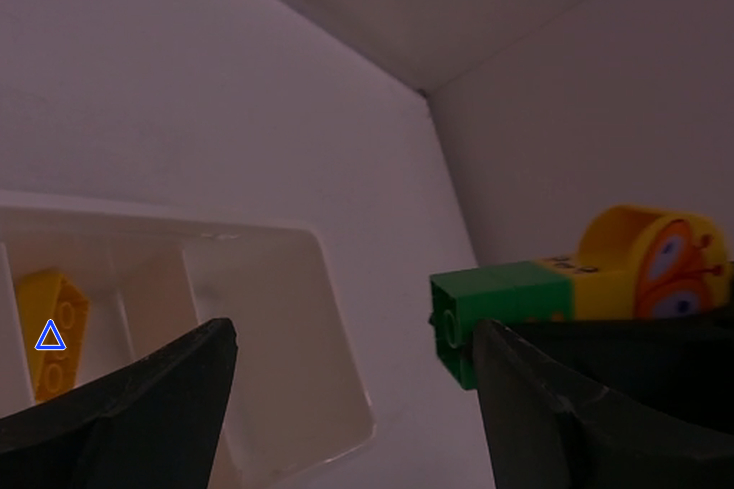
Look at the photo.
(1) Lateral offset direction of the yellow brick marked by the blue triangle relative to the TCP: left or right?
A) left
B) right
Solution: A
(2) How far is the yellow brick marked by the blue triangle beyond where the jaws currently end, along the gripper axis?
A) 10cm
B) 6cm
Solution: B
